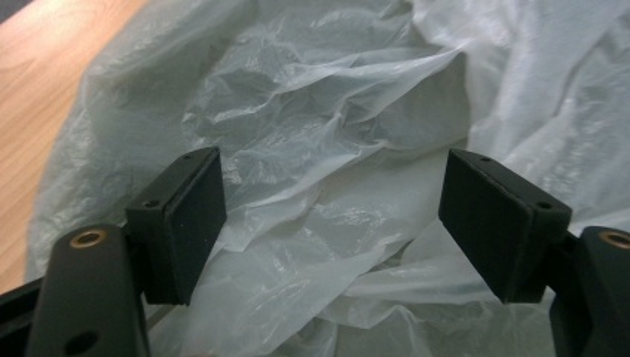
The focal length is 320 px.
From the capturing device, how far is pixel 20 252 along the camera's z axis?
9.40 inches

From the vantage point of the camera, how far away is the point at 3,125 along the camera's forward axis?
26.3 cm

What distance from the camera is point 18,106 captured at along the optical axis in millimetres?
269

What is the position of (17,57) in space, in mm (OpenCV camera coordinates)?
(-261, -106, 281)

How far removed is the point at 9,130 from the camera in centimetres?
26.3

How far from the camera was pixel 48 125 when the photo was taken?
268 millimetres

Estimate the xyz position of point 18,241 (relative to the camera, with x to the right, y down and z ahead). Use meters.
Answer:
(-0.223, 0.047, 0.241)

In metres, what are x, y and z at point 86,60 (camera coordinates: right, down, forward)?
(-0.207, -0.107, 0.290)

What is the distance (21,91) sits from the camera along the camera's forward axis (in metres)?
0.273

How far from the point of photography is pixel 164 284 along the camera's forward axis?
7.5 cm

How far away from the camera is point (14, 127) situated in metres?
0.264

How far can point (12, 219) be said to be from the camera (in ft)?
0.801
